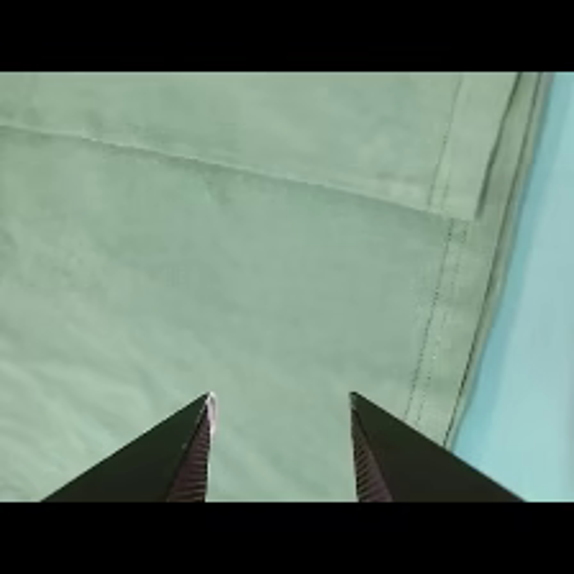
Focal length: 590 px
Between the spot at x=47, y=219 and the spot at x=472, y=149, what's closest to the camera?
a) the spot at x=472, y=149
b) the spot at x=47, y=219
Answer: a
how far the spot at x=403, y=357 from the spot at x=47, y=219
a) 41 cm
b) 21 cm
Answer: b
So how far away from us is the spot at x=267, y=193 in this picture?
a) 30 cm
b) 48 cm
Answer: a
From the camera, how far is the spot at x=403, y=357?
a) 16 cm
b) 9 cm
c) 30 cm
Answer: c
